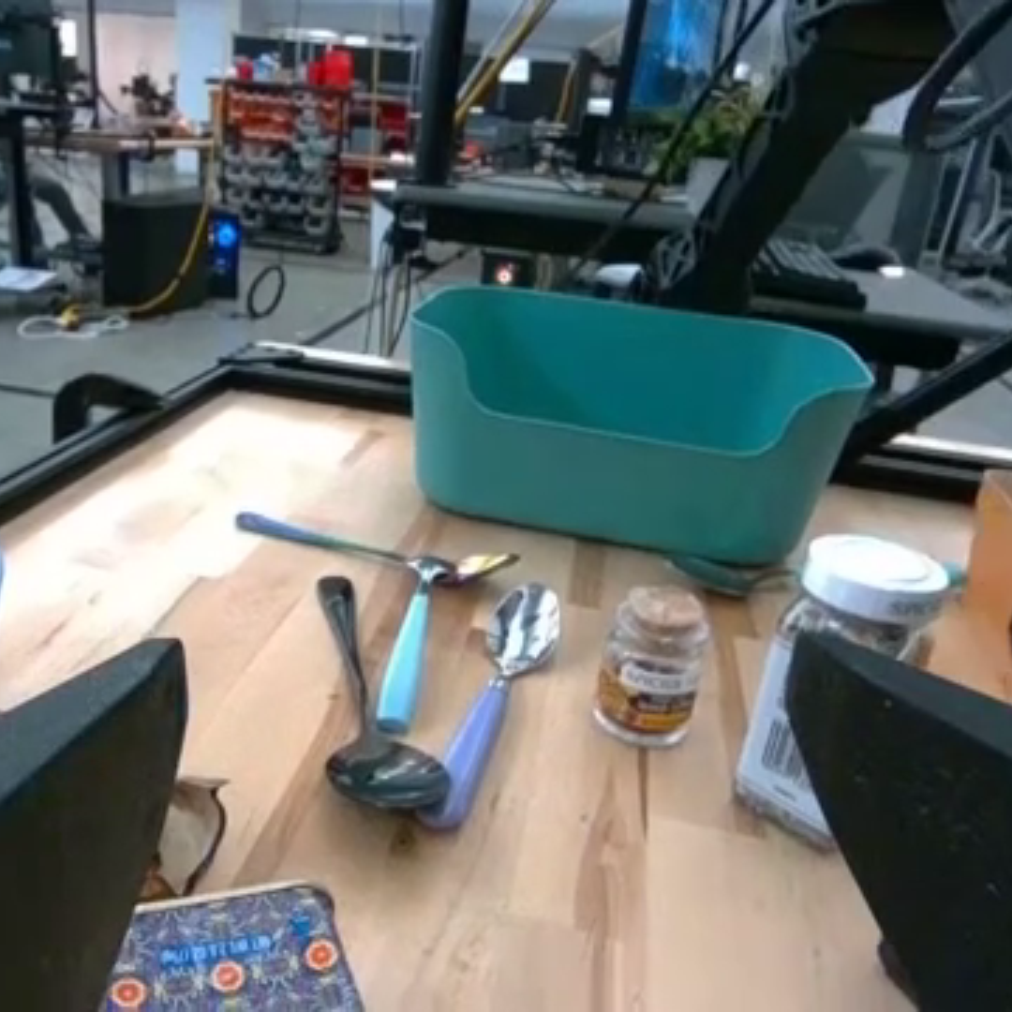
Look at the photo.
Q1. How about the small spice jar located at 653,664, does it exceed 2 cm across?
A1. yes

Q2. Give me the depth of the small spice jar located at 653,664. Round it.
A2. 36 cm

